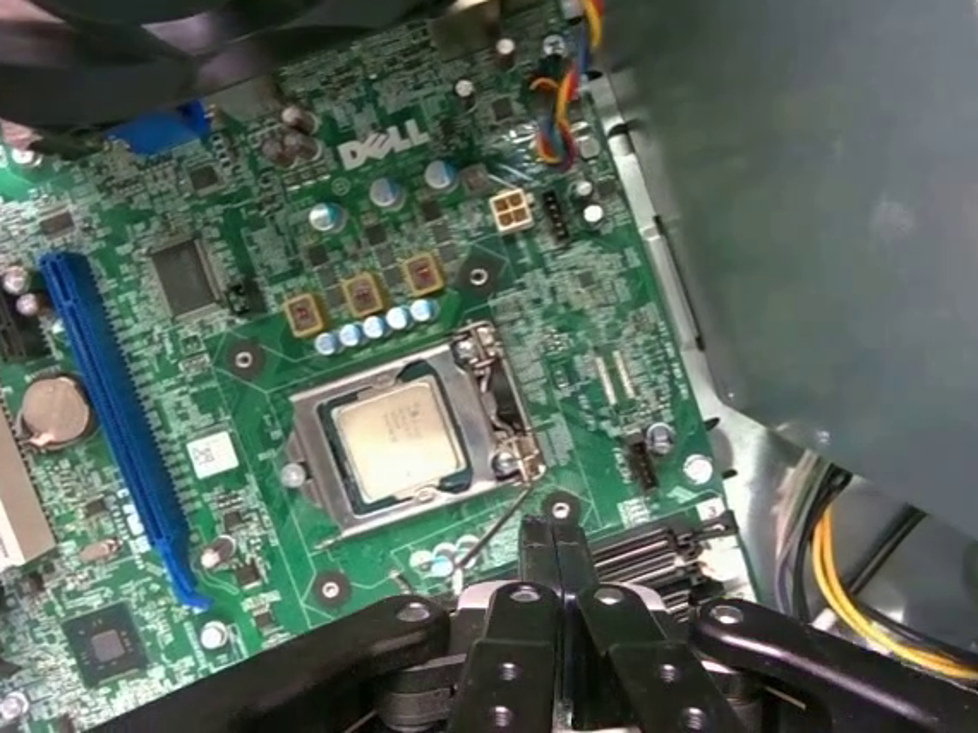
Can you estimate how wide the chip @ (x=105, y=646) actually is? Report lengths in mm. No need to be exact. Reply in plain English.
21 mm

